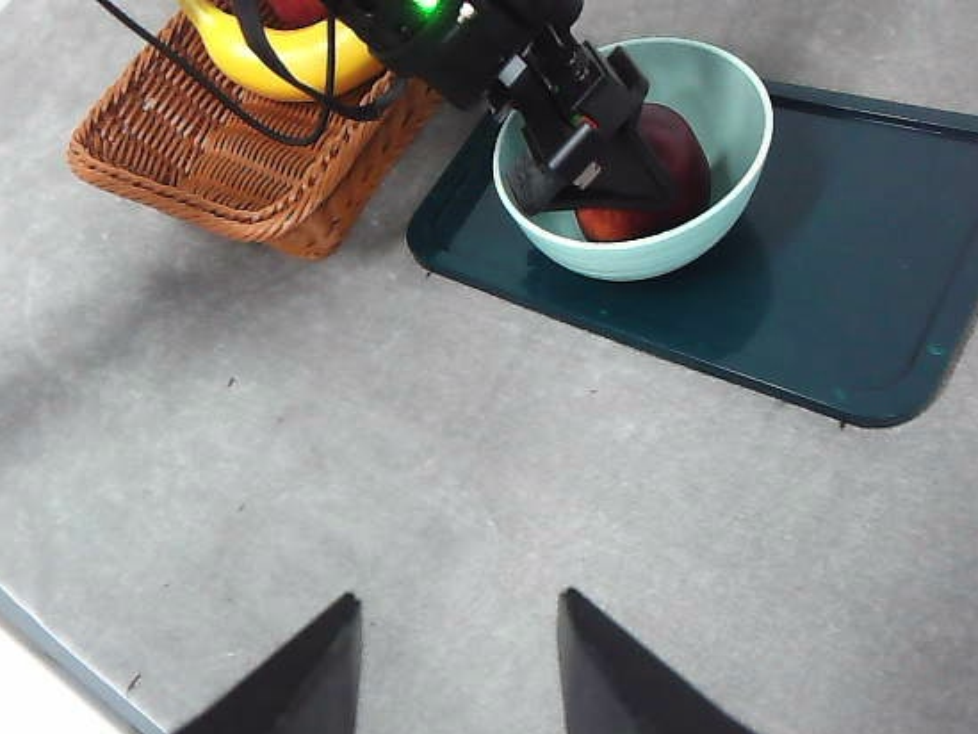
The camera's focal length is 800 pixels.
Vertically, in the tool's frame, how far is it from the tool tip's line to the bowl near (727, 91), in centimetres? Tell me briefly.

Approximately 8.1cm up.

Sideways and up-down adjustment to point the claw at the plum near (665, 150), in centimetres? Tell me briefly.

Translate 8.8cm right and 5.7cm up.

How far left/right must the TCP travel to sit in line with the bowl near (727, 91), in centimetres? Tell me briefly.

Something like 12.0cm right.

12cm forward along the gripper axis — would that still leave it short of the bowl near (727, 91)? Reply YES or NO.

YES.

The plum near (665, 150) — how far ahead of the fingertips along the approach axis, in centimetres? Tell me briefly.

Approximately 25.7cm.

